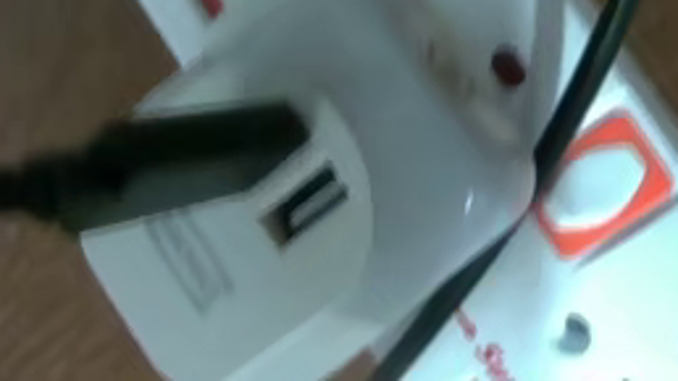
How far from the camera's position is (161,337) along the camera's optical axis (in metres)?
0.136

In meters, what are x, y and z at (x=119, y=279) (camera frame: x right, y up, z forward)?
(-0.032, -0.013, 0.138)

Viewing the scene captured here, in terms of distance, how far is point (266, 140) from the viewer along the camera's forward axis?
0.369 ft

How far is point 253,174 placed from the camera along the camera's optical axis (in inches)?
4.52

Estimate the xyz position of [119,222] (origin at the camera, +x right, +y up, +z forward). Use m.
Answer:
(-0.023, -0.003, 0.102)

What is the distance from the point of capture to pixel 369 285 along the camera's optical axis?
118 mm

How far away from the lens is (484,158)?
11.7cm

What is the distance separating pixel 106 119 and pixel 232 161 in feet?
0.376

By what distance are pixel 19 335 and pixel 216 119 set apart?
16.0 centimetres

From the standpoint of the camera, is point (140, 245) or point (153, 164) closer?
point (153, 164)

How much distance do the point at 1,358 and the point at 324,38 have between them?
0.172 m

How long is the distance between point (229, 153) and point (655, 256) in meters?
0.067

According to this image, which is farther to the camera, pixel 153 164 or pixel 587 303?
pixel 587 303

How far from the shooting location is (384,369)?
0.502 feet

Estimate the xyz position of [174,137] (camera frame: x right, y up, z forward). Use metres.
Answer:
(-0.018, 0.006, 0.102)

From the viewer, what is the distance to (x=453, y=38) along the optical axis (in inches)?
5.20

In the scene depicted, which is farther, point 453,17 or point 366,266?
point 453,17

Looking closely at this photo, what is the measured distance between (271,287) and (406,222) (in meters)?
0.022

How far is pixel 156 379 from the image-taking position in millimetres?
224

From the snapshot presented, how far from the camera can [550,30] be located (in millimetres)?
134
